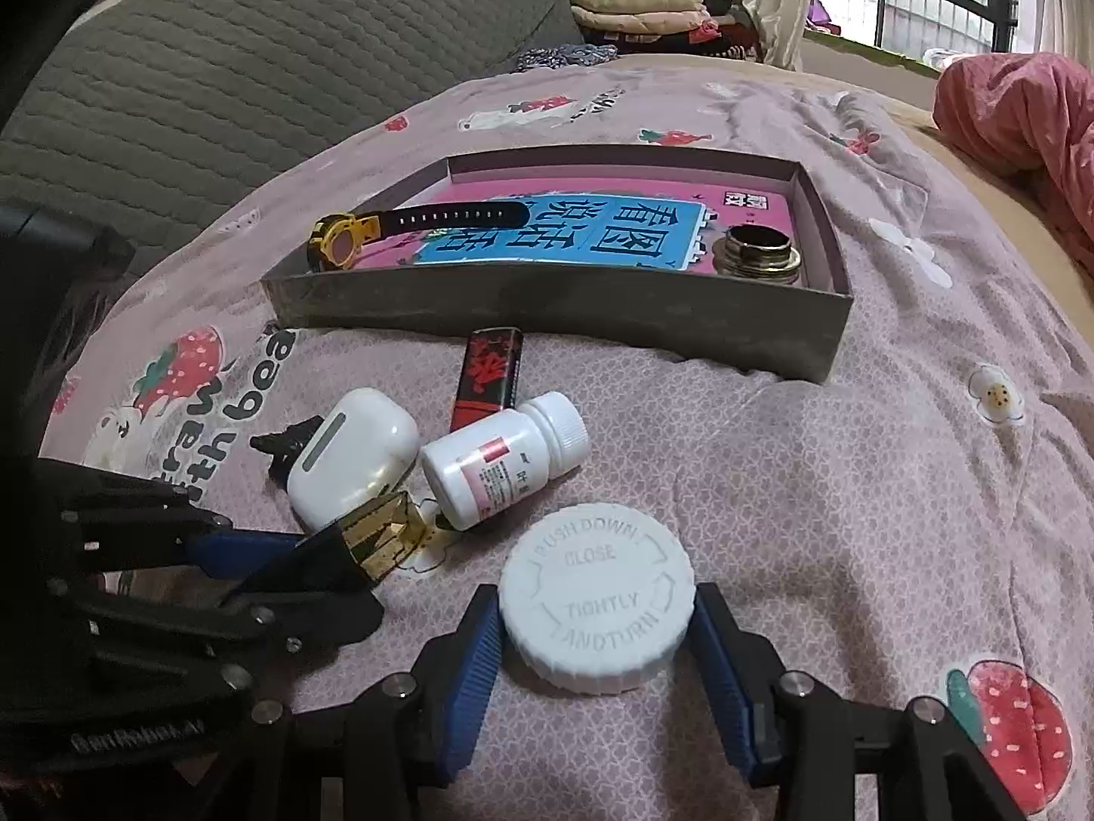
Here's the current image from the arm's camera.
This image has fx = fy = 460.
Scanning the image from left to right, is the watch passed before the white cap near x=597, y=587?
yes

Would the test x > width / 2 evaluate to true for the watch?
no

In top-left-origin pixel coordinates, would checking whether the y of the white cap near x=597, y=587 is below the y of the watch numerically return true?
no

Suppose the lens is sharp at the distance of the watch. Is the pill bottle near x=497, y=461 blurry from being behind the focus or in front of the focus?
in front of the focus

A list sorted from nearest to farthest from the camera puts the red-and-black packet near x=492, y=351 before the white cap near x=597, y=587. Is that order correct or wrong?
wrong

In a depth map from this camera where larger values mean farther, would the white cap near x=597, y=587 have a smaller value than the red-and-black packet near x=492, y=351?
yes

